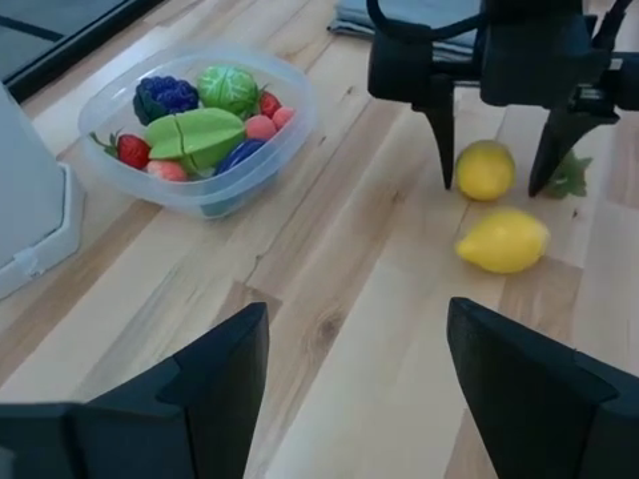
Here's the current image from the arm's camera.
Q1. Figure out whether the red toy strawberry located at 127,147 lies left or right of the hand.
A1. Left

Q2. Could you estimate how far the red toy strawberry located at 127,147 is from the camera? Give it in cm.
A2. 34.7 centimeters

Q3. Find the gripper-frame vertical offset from the pointing axis to the red toy strawberry located at 127,147. Give it in cm.
A3. 1.1 centimeters up

